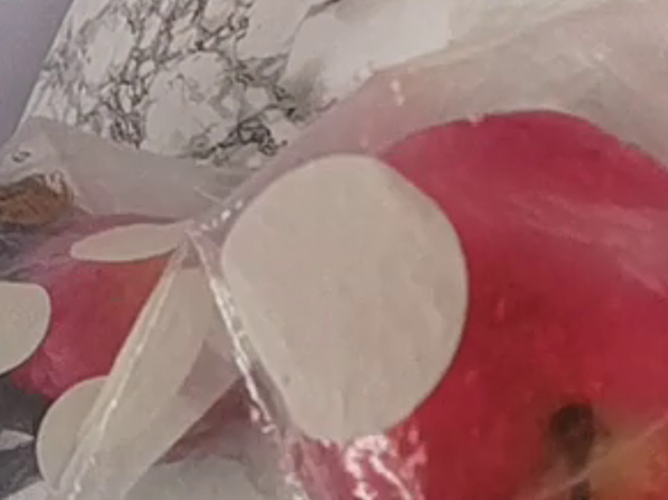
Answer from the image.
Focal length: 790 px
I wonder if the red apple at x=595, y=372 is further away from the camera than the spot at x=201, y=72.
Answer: no
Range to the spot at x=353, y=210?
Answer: about 9.1 cm
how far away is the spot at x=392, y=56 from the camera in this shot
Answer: about 24.6 cm
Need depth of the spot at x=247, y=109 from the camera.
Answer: about 31.3 cm
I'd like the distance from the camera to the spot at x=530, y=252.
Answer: about 9.0 cm
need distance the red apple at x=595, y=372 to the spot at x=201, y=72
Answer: about 31.1 cm
